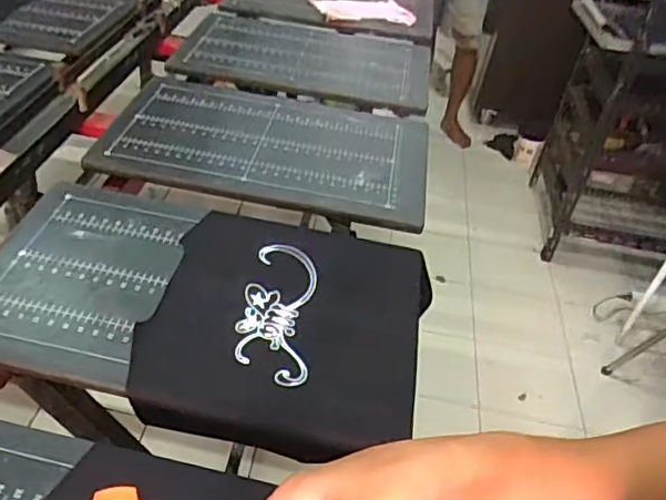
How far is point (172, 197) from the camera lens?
1148 millimetres

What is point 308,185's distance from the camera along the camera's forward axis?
120.2cm

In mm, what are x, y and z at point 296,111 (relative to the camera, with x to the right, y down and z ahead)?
(-85, -293, 1446)

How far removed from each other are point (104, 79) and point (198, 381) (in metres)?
1.068

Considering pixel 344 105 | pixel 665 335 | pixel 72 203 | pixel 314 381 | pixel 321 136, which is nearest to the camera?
pixel 314 381

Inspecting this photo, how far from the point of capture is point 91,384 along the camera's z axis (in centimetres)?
73.4

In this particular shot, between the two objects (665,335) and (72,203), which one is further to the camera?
(665,335)

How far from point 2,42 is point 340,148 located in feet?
3.337

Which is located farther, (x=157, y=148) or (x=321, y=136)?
(x=321, y=136)

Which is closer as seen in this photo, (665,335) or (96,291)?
(96,291)

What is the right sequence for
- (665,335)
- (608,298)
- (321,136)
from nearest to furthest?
(321,136) < (665,335) < (608,298)

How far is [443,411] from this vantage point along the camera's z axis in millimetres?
2119

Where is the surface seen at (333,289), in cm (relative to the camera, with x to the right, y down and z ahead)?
(-0.2, 5.9, 93.8)

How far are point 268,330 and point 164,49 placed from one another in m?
1.294

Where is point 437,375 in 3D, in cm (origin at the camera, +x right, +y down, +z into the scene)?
(34.2, 42.3, 219.6)

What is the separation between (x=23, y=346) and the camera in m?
0.748

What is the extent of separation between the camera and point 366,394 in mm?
802

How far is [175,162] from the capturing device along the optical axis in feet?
3.914

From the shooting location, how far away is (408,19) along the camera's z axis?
2.214m

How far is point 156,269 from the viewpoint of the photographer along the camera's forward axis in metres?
0.915

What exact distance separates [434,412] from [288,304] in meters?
1.338

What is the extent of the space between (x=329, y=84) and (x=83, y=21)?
71.9cm

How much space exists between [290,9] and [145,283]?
149.3cm
